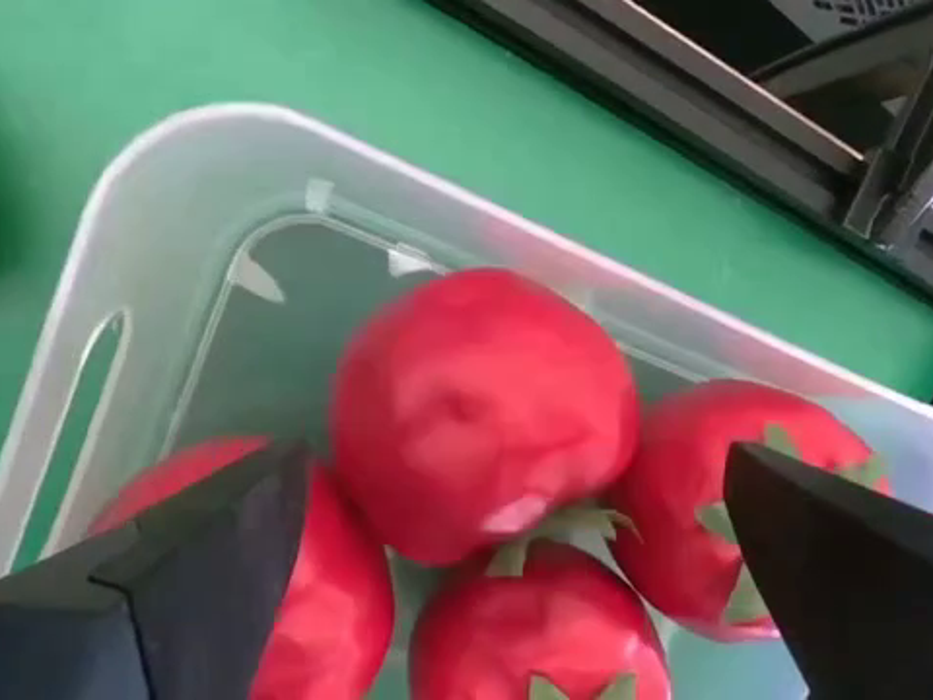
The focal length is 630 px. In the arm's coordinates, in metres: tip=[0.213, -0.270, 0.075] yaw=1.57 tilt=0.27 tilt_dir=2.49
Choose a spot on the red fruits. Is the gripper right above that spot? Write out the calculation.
Red fruits: pixel (481, 420)
Going straight down, the gripper lands at: (509, 446)
Gap right in the image: about -0.005 m
Gap up in the image: about 0.005 m
Image right, in the arm's axes = (cos(yaw), sin(yaw)) = (cos(1.57), sin(1.57)) = (0.001, 1.000)
Image up, in the arm's axes = (-sin(yaw), cos(yaw)) = (-1.000, 0.001)
Move = gap right * image right + gap up * image up = -0.005 * (0.001, 1.000) + 0.005 * (-1.000, 0.001) = (-0.005, -0.005) m
New position = tip + move = (0.213, -0.270) + (-0.005, -0.005) = (0.208, -0.275) m
Length of the move = sqrt((-0.005)^2 + (-0.005)^2) = 0.007 m
Lined up (within 0.02 m)? 0.007 < 0.02, so yes
